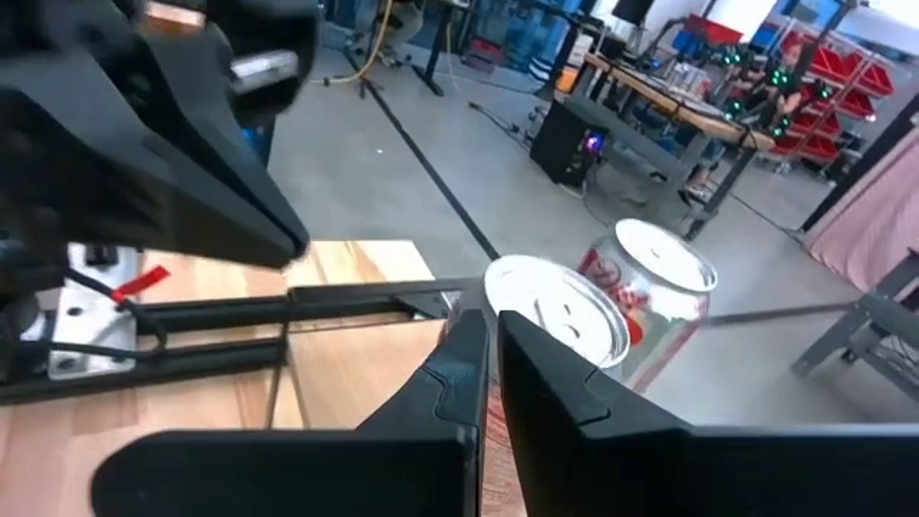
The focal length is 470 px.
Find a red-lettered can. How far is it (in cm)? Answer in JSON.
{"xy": [527, 286], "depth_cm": 16.8}
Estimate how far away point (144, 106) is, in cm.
14.7
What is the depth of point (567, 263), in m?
2.440
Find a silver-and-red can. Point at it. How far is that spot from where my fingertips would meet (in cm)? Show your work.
Where the fingertips would meet: at (501, 332), depth ≈ 10.9 cm
Silver-and-red can: at (652, 273), depth ≈ 21.2 cm
Forward = object depth - fingertip depth = 21.2 - 10.9 = 10.3 cm
Right of the fingertips ≈ 7.9 cm
Down from the fingertips ≈ -0.9 cm
Straight-line distance = sqrt(forward^2 + right^2 + down^2) = sqrt(10.3^2 + 7.9^2 + (-0.9)^2) = 13.0 cm
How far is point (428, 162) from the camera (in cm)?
290.5
